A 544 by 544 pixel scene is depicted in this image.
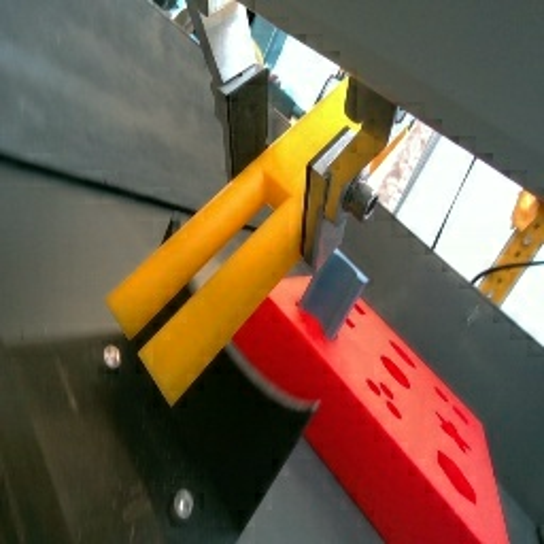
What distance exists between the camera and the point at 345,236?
59.2cm

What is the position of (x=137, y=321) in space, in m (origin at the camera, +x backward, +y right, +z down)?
(-0.123, -0.048, 0.014)

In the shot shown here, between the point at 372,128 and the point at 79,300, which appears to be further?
the point at 79,300

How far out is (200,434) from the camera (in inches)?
7.25

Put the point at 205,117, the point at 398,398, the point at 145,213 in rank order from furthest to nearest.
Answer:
the point at 205,117
the point at 145,213
the point at 398,398

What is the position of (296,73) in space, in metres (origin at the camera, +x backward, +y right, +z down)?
(-3.777, 0.353, -1.705)

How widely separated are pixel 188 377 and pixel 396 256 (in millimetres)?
506

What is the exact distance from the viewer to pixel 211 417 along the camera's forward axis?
0.180 m

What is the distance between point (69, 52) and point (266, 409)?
34.1cm

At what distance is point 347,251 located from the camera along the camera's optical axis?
586 millimetres

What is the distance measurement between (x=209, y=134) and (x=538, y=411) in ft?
1.788

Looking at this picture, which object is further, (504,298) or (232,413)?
(504,298)

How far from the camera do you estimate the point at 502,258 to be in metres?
0.527

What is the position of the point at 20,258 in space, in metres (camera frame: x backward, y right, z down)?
(-0.219, -0.164, -0.007)

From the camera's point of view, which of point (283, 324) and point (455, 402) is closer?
point (283, 324)

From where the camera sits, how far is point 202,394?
7.21 inches

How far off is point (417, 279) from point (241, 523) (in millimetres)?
455

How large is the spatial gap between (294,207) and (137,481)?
122mm

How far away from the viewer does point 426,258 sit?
53.4 centimetres

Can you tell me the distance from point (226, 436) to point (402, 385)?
0.704ft

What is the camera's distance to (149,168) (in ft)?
1.308

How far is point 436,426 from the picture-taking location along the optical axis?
305 millimetres

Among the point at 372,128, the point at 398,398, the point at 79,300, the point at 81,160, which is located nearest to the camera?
the point at 372,128
